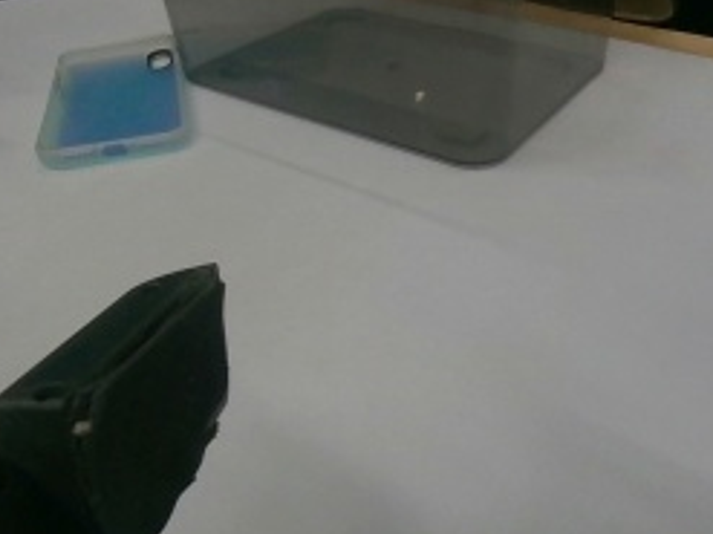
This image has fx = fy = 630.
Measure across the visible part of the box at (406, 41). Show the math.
Actual size ≈ 25.0 cm
Opposite edges: (177, 41), (604, 41)
Apparent size = 604 - 177 = 427 px
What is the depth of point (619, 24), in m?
0.46
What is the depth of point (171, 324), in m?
0.07
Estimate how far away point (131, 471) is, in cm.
6.7
